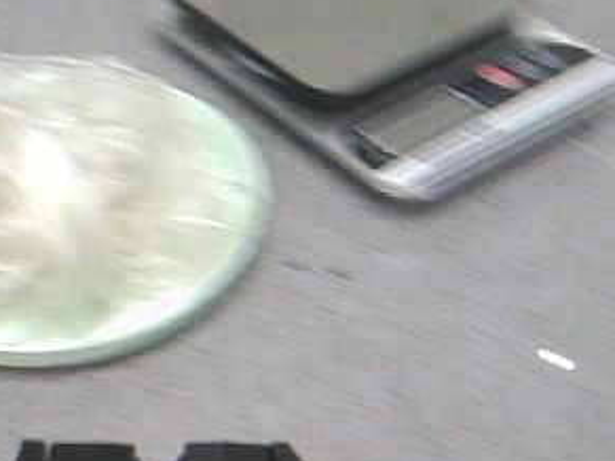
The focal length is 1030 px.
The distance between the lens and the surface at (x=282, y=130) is 50.4 centimeters.
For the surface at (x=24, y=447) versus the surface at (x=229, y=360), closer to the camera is the surface at (x=24, y=447).
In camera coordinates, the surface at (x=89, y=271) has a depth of 37.5 centimeters.
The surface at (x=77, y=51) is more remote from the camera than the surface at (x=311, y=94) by 8.9 centimeters.
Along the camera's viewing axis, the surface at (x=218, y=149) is 46.9 centimeters out.
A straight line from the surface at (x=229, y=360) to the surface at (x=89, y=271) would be 6.3 centimeters long.
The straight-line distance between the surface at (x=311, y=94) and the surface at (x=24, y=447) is 37.2 centimeters.
